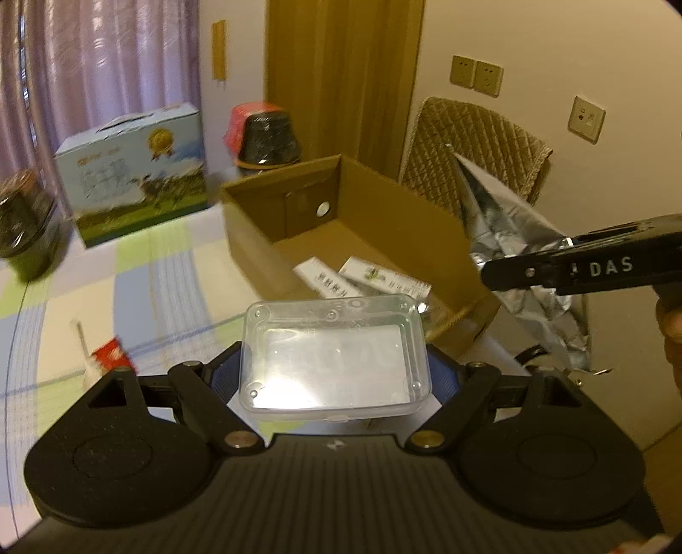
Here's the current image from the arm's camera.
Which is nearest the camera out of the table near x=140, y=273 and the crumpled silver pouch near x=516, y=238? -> crumpled silver pouch
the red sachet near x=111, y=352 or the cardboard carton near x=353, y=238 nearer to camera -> red sachet
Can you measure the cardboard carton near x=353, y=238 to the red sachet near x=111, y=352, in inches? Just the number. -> 16.6
